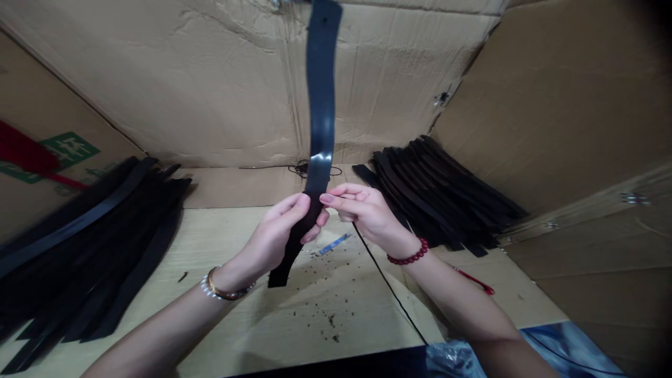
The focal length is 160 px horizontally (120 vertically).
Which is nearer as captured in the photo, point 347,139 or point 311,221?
point 311,221

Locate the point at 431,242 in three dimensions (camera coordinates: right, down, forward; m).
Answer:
(0.210, 0.152, 0.356)

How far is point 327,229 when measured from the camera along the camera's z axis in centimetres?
41.0

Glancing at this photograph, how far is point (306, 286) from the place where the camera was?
29.8 cm

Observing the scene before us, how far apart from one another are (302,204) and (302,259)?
230mm

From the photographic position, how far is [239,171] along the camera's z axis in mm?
559

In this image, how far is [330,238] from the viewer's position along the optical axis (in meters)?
0.380

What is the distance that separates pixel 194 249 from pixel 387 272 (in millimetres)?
395

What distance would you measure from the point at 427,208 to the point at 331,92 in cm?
35.1

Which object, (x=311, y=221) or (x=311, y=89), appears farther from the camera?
(x=311, y=221)

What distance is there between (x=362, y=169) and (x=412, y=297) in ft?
1.524

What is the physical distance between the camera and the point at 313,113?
0.158 meters

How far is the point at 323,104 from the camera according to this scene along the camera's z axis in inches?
6.15

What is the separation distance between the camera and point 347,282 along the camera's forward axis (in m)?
0.304

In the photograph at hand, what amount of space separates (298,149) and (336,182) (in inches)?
7.56

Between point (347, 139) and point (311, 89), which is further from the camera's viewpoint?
point (347, 139)

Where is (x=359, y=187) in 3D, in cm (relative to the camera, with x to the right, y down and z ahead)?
(3.3, -0.5, 21.4)

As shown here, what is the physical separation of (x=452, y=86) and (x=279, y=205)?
573 mm

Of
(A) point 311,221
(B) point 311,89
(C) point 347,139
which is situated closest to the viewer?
(B) point 311,89

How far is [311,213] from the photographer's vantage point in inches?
7.97

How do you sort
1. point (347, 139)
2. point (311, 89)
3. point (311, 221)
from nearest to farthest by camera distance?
point (311, 89)
point (311, 221)
point (347, 139)

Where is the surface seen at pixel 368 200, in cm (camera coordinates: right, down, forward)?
(4.3, 1.7, 20.9)

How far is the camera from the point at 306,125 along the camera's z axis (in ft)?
1.553
